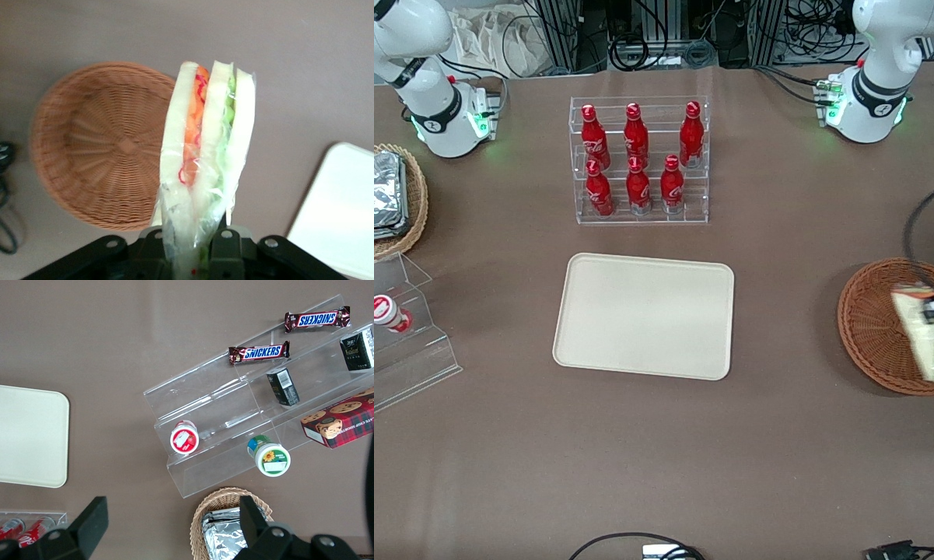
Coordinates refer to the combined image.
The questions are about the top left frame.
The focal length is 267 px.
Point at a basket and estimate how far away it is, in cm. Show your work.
Position in the image: (96, 144)
Opposite edges: (84, 221), (109, 62)
Apparent span = √((109 − 84)² + (221 − 62)²) = 161 px
Physical span ≈ 27.6 cm
Depth = focal length × physical span / apparent span = 267 × 27.6 / 161 = 45.8 cm
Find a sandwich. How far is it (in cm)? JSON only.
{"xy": [205, 158], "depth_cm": 12.5}
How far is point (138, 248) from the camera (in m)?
0.109
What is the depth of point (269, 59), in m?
0.484
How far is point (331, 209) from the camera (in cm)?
54.7
